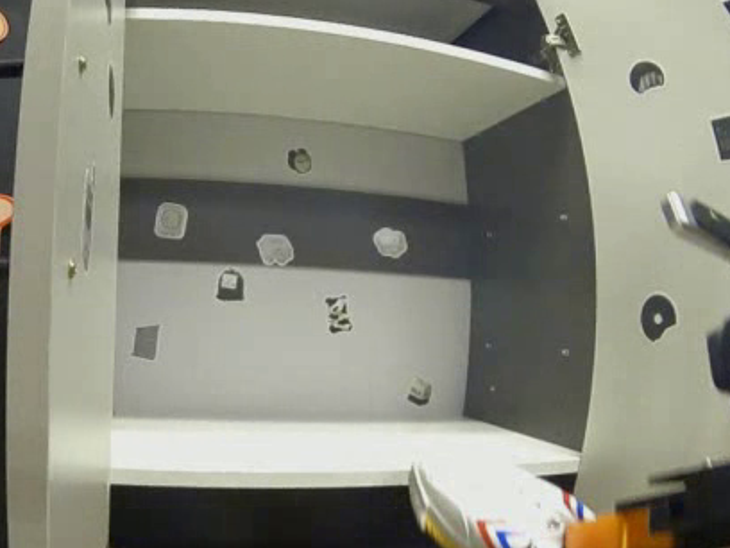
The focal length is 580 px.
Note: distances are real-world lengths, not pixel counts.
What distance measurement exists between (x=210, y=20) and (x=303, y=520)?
65.5 cm

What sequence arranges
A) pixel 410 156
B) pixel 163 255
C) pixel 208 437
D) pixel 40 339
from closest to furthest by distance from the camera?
pixel 40 339, pixel 208 437, pixel 163 255, pixel 410 156

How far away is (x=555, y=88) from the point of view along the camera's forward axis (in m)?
0.65

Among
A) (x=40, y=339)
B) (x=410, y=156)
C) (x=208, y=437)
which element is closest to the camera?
(x=40, y=339)

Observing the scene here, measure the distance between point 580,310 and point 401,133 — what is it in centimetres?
37.6

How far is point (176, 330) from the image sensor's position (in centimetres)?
63.5

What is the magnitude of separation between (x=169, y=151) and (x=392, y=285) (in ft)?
1.12

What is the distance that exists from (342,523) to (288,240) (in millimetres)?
412

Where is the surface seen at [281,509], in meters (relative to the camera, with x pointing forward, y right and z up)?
(0.647, -0.085, -0.324)

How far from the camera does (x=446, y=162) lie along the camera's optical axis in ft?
2.74

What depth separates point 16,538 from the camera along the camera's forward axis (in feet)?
0.45

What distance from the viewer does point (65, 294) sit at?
0.18 m

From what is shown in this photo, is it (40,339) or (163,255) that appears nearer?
(40,339)

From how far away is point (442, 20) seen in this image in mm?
806

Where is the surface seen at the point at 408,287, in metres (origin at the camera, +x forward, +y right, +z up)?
(0.772, 0.060, -0.019)

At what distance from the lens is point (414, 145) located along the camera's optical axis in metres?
0.81

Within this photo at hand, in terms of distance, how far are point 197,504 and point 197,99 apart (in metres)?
0.57

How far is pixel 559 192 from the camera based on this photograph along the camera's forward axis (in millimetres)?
650

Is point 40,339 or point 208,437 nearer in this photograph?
point 40,339

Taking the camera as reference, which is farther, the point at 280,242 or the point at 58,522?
the point at 280,242

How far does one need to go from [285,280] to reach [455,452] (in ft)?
1.03

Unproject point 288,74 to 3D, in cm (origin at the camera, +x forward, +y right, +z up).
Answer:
(63.5, -6.7, 26.2)

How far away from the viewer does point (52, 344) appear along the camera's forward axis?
15.5cm
